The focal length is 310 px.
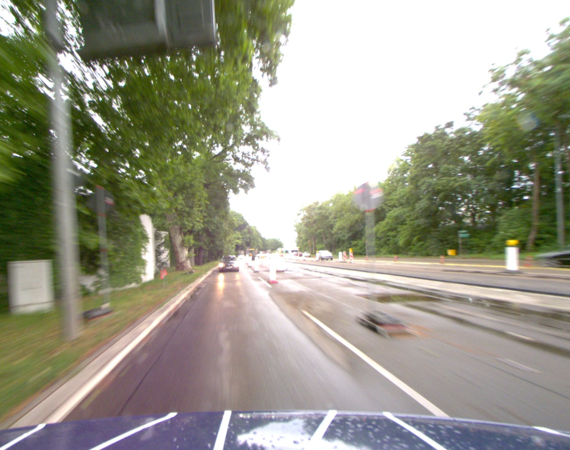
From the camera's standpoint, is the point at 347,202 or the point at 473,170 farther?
the point at 347,202

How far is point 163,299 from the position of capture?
9.36 m

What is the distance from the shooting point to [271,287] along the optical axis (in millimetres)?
14353

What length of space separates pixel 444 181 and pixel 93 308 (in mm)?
35853

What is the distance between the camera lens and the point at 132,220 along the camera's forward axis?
489 inches

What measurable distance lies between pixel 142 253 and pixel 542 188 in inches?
1512

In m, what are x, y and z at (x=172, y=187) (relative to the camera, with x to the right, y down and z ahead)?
(-8.91, -2.96, 23.23)

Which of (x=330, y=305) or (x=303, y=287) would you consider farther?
(x=303, y=287)

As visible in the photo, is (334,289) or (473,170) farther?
(473,170)

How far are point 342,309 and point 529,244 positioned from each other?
27.9 metres

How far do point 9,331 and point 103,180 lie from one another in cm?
533

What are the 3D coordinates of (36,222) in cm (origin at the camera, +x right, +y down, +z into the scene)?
(-662, -11, 719)

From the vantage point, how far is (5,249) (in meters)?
6.58

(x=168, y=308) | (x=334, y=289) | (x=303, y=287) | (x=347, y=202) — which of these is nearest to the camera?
(x=168, y=308)

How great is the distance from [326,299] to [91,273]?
9.48 m

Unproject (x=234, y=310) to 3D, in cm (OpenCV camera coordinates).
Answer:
(-157, 252, 881)

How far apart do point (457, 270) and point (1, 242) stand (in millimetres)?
22096

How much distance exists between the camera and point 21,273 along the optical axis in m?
6.47

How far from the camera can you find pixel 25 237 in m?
6.95

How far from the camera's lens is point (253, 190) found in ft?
146

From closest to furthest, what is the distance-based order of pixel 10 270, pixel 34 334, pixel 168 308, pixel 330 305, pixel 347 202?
1. pixel 34 334
2. pixel 10 270
3. pixel 168 308
4. pixel 330 305
5. pixel 347 202

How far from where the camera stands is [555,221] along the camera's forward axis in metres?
32.3

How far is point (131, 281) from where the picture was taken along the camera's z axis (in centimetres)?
1323
